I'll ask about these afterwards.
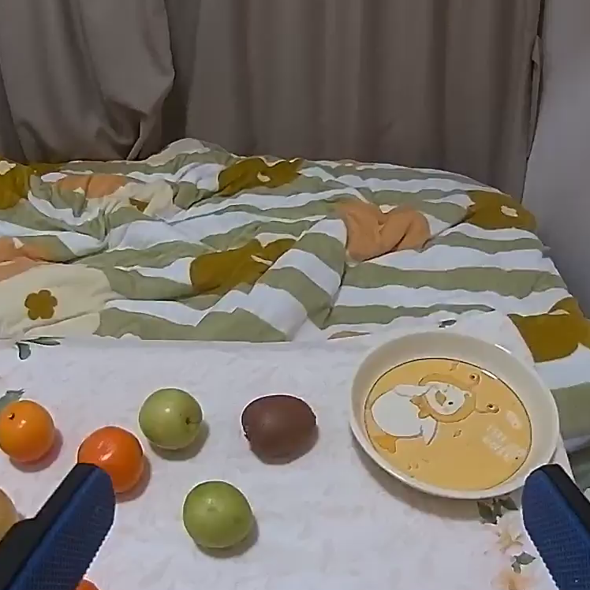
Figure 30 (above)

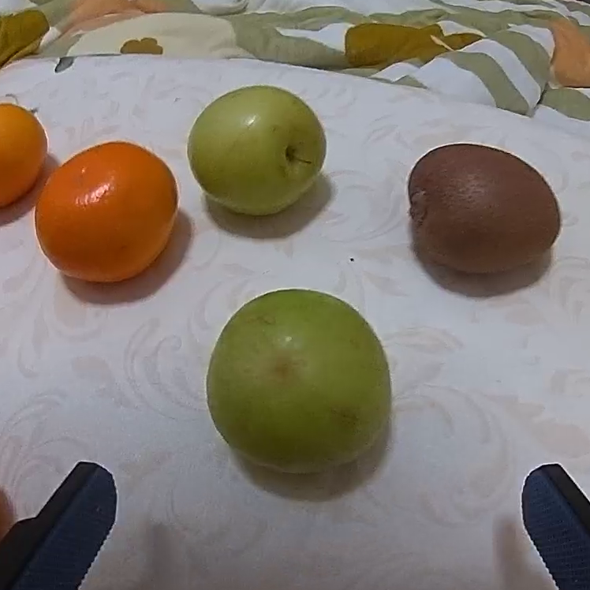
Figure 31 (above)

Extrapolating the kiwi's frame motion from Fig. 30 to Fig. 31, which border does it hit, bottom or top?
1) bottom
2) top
2) top
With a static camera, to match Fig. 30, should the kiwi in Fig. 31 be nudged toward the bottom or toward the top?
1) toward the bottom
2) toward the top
1) toward the bottom
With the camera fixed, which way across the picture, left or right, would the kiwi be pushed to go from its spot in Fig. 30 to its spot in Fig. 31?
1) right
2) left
1) right
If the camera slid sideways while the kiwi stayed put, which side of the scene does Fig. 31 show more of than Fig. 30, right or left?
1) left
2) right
1) left
